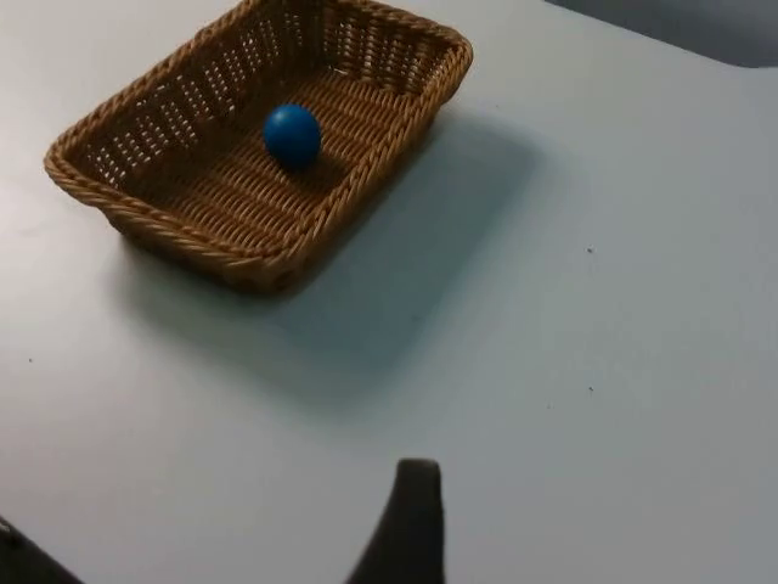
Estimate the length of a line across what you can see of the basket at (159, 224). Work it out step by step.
True span ≈ 18.8 cm
Edge pixels: (185, 44), (369, 206)
Apparent span = √((369 - 185)² + (206 - 44)²) = 245 px
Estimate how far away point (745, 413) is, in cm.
45.8
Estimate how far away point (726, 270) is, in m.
0.534
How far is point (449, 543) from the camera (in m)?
0.397
